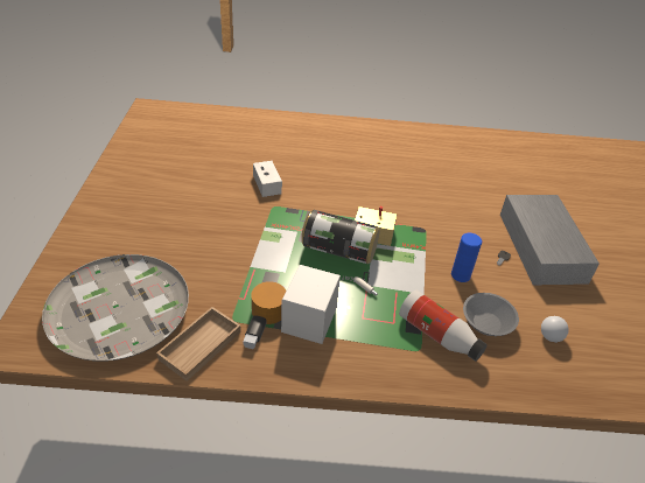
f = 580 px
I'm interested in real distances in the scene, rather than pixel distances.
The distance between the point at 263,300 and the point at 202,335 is 10.2 cm.
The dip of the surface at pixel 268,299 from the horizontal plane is 0°.
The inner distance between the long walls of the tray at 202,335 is 5.2 cm.
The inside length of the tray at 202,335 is 10.3 cm.
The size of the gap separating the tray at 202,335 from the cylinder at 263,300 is 3.2 cm.
